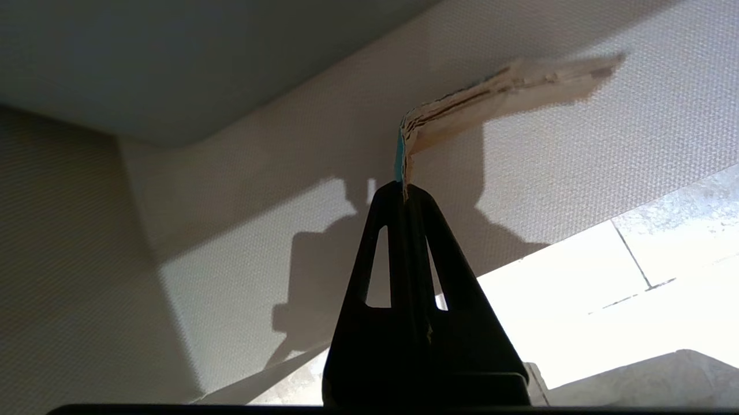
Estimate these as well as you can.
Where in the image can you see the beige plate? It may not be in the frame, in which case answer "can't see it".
can't see it

